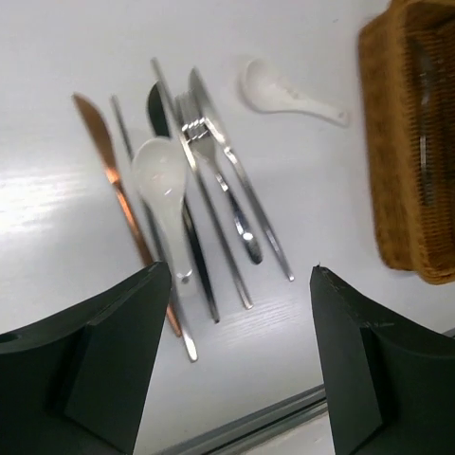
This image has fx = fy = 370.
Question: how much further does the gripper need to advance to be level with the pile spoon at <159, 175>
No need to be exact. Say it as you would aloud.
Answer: six inches

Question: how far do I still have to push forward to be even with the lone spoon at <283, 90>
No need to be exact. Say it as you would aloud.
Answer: ten inches

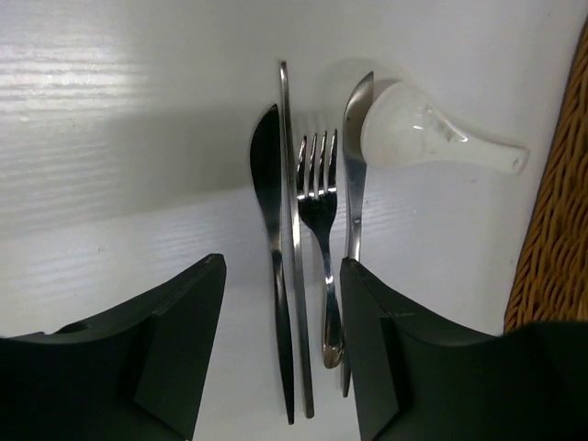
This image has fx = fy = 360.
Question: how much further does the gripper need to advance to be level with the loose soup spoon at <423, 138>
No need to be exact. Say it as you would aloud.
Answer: three inches

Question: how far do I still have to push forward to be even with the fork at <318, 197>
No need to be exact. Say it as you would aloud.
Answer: two inches

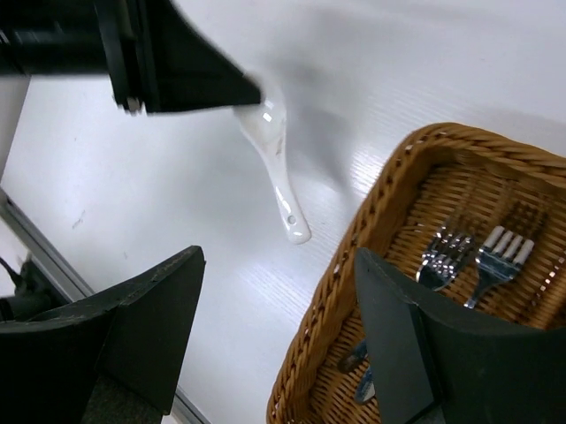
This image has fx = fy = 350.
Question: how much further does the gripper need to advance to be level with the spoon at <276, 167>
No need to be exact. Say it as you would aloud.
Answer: five inches

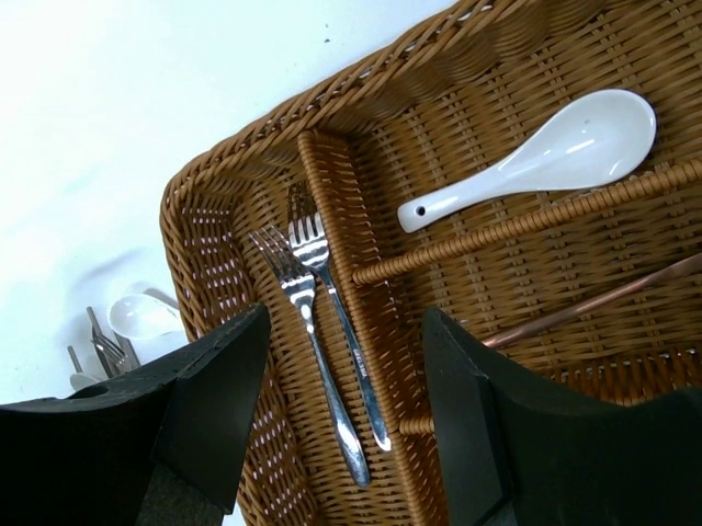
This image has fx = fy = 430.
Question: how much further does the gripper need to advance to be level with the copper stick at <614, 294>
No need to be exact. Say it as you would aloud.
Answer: two inches

